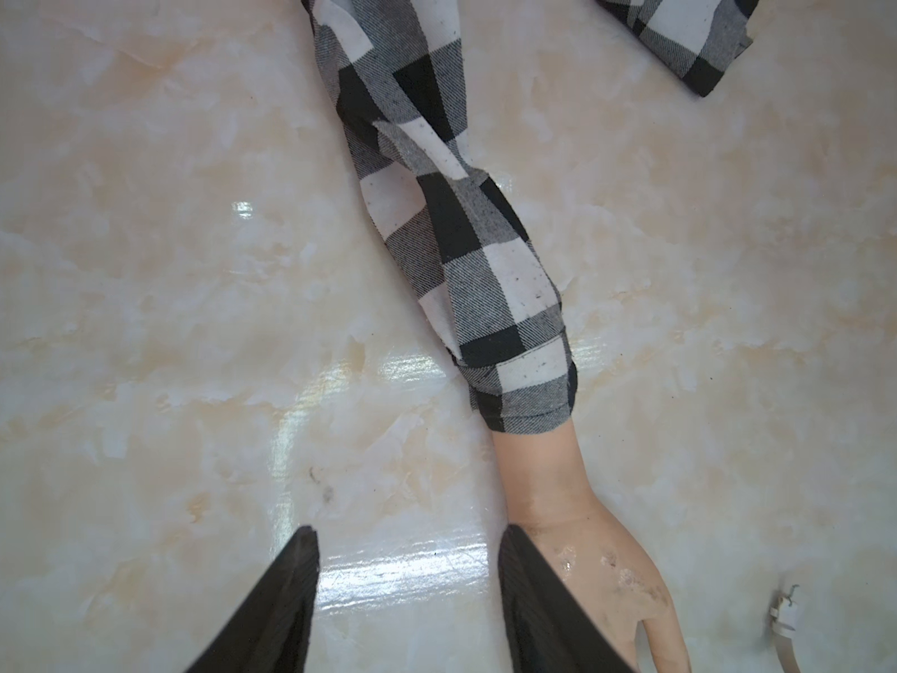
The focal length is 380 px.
| Wrist-cam up/down from the gripper's centerline toward the plaid cuff located at <387, 45> | Up |
| L/R of the plaid cuff located at <387, 45> w.r.t. gripper | Left |
| forward reach from the gripper tips to the plaid cuff located at <387, 45> | 17.5 cm |
